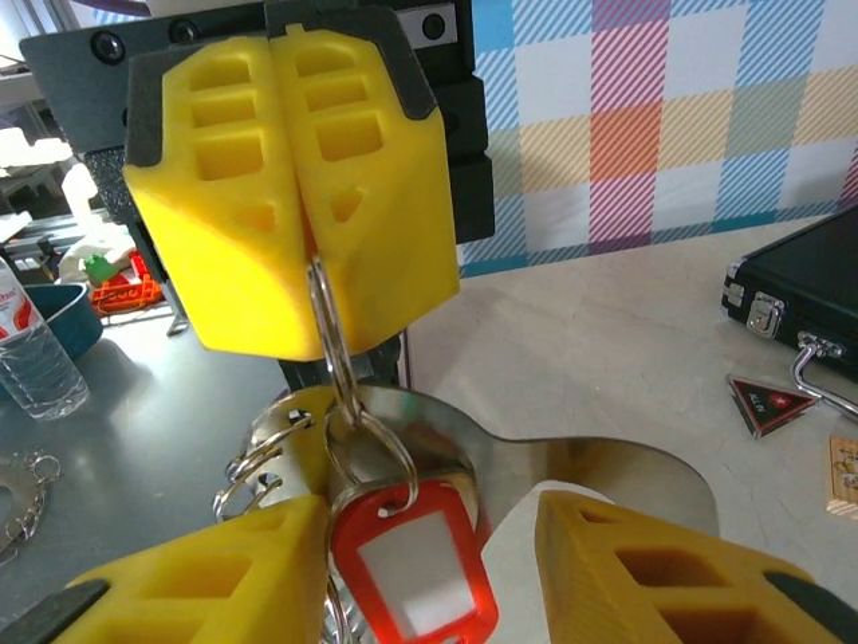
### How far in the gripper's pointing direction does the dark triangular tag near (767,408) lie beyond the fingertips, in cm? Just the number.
28.1

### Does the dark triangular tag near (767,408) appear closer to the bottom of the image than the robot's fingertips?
no

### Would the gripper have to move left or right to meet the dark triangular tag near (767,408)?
right

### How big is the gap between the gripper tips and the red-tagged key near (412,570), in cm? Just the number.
1.0

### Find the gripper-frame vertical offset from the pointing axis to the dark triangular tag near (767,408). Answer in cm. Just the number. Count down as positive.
17.4

